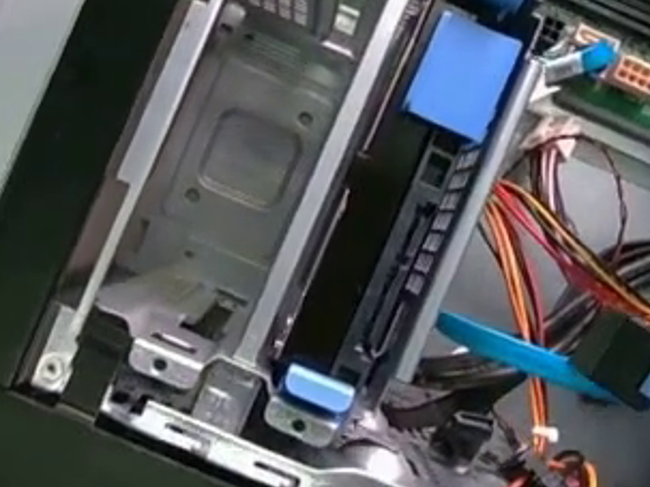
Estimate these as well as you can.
### Report the depth value at the disk at <442, 192>. Use centimeters.
21.0 cm

### Tell me which of pixel <267, 451> and pixel <593, 288> is more distant from the lens.
Pixel <593, 288>

### Less than 10 cm between the lens and pixel <91, 18>? (Y/N)
N

### What distance is pixel <166, 119> from the camera at? Use centimeters.
19.2 cm

### How far is pixel <646, 267> from me, looking through this camera? Use centimeters.
31.4 cm

### Which is at a greater distance from the camera, pixel <207, 277> or pixel <170, 39>?
Pixel <207, 277>

### Quick check: how far is the disk at <442, 192> from pixel <593, 288>? Use centimeters.
10.6 cm

### From pixel <267, 451>, how far is pixel <170, 39>? Use centimeters.
9.6 cm

